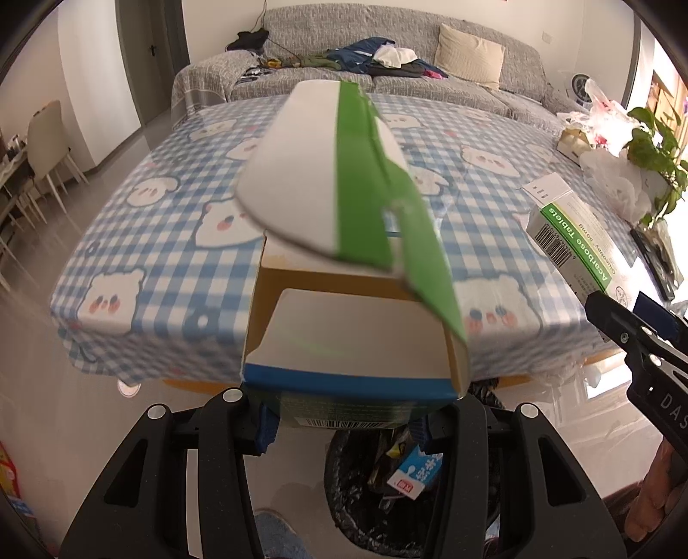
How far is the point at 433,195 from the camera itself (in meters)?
0.262

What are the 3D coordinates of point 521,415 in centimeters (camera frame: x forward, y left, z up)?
(6.1, -5.7, -4.2)

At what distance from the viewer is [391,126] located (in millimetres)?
376

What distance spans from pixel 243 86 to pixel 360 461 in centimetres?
130.4

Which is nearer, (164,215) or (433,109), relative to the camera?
(164,215)

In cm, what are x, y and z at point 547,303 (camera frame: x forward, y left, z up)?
(18.3, -18.3, -1.9)

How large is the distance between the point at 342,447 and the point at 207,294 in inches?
9.90

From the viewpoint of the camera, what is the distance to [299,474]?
0.465m

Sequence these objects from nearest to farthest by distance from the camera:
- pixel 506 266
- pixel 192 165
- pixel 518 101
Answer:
pixel 506 266 → pixel 192 165 → pixel 518 101

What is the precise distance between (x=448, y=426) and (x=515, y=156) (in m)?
0.479

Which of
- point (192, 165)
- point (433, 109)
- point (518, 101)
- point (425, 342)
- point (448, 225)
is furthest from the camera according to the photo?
point (518, 101)

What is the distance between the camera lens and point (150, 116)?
203.2 cm

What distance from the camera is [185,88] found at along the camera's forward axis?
0.775 meters

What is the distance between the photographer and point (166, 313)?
0.177m

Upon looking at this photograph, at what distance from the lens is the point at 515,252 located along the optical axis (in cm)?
21.7

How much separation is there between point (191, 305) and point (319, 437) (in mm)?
477

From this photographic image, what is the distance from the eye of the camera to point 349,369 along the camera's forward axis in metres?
0.058

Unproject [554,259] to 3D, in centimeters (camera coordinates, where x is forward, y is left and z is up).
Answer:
(12.3, -12.9, 1.4)

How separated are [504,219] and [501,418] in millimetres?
243

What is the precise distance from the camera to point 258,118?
414 millimetres

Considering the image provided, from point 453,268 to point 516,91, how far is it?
1.886 m

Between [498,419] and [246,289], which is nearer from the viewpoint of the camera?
[498,419]
